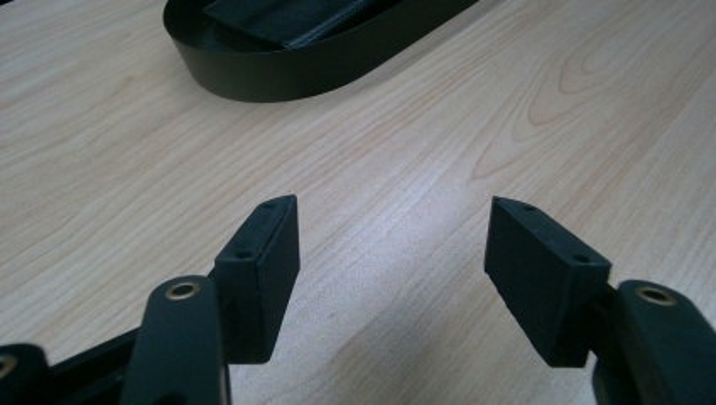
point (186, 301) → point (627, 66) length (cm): 24
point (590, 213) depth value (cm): 15
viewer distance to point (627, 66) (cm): 19
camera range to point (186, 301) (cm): 6
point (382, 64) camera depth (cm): 22
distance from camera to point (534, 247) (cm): 8
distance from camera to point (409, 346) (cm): 12
